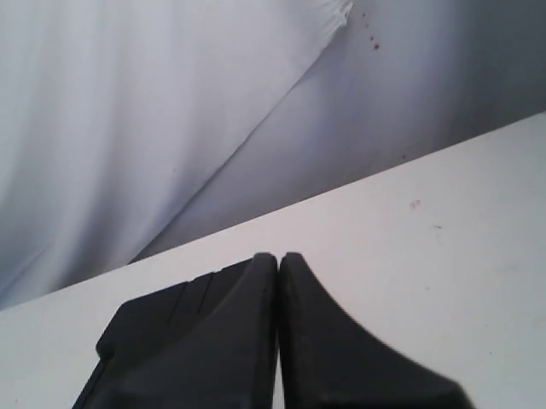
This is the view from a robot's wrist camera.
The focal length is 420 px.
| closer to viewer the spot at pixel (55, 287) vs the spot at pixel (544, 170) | spot at pixel (544, 170) |
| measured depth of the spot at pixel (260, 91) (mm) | 885 |
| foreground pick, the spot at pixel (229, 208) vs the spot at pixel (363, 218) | spot at pixel (363, 218) |
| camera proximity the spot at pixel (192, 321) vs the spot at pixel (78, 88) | spot at pixel (192, 321) |
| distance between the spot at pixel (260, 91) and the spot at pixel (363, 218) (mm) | 410 |
